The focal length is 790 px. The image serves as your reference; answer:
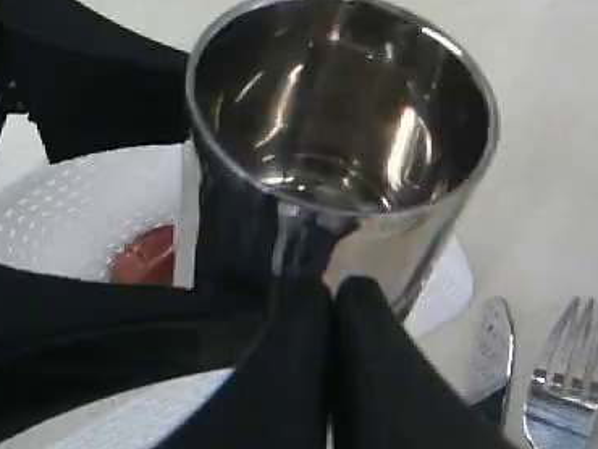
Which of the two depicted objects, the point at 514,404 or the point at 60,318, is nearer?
the point at 60,318

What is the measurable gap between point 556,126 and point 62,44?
243 mm

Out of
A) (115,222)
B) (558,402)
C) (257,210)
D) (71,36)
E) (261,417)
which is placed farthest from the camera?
(115,222)

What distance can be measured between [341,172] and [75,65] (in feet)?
0.255

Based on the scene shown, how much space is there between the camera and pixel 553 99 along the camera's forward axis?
37.1cm

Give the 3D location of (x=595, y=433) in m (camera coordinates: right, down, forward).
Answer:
(0.112, 0.078, 0.313)

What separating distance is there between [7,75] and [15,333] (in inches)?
3.61

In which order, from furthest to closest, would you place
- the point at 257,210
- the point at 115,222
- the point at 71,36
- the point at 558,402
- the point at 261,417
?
1. the point at 115,222
2. the point at 558,402
3. the point at 71,36
4. the point at 257,210
5. the point at 261,417

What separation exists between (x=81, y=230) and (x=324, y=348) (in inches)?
15.25

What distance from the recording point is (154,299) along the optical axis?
0.156 m

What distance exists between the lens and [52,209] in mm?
441

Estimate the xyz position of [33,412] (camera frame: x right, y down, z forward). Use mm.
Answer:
(-53, 37, 166)

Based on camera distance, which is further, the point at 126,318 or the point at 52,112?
the point at 52,112

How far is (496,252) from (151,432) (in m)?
0.168

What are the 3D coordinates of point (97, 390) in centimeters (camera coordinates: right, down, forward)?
(-4.0, 3.2, 16.4)

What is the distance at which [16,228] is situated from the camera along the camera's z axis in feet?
1.424

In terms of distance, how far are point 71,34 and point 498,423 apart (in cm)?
22.5

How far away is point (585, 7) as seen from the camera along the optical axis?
1.247 ft

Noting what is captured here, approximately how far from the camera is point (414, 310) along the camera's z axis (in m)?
0.368

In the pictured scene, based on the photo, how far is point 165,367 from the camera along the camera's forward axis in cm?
16.1

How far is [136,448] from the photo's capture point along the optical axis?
36.1cm

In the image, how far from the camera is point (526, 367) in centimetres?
33.2

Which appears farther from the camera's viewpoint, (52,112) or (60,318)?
(52,112)
